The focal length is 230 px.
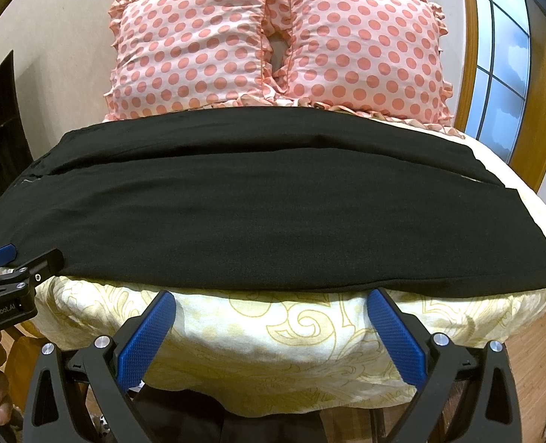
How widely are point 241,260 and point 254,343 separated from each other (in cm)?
4.4

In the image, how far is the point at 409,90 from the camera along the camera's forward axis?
36.5 centimetres

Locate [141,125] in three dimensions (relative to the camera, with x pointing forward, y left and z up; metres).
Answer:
(0.353, 0.244, 0.182)

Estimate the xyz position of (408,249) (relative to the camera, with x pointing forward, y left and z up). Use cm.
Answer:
(12.2, -8.2, -1.6)

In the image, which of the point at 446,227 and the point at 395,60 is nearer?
the point at 446,227

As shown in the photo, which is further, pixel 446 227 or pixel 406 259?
pixel 446 227

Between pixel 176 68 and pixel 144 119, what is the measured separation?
14.0 centimetres

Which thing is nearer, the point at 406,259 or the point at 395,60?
the point at 406,259

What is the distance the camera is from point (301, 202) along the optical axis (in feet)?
0.53

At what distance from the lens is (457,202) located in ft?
0.54

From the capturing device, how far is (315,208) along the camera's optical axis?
15.4cm

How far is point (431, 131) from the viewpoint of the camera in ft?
1.29

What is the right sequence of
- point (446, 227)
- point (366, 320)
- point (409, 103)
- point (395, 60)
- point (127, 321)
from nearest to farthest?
1. point (127, 321)
2. point (366, 320)
3. point (446, 227)
4. point (395, 60)
5. point (409, 103)

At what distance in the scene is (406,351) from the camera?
0.06m

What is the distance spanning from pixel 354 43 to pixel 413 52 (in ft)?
0.46

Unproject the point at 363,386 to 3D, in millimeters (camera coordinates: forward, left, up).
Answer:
(108, -57, -102)

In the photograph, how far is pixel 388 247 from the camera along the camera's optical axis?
0.12m

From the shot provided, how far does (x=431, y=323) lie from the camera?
0.312 feet

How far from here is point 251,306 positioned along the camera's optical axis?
107 mm

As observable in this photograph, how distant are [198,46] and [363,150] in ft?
1.42

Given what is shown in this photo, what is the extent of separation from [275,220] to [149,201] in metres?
0.10

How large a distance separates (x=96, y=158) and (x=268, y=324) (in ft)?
1.04

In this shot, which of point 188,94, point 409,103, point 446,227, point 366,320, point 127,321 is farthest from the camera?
point 188,94
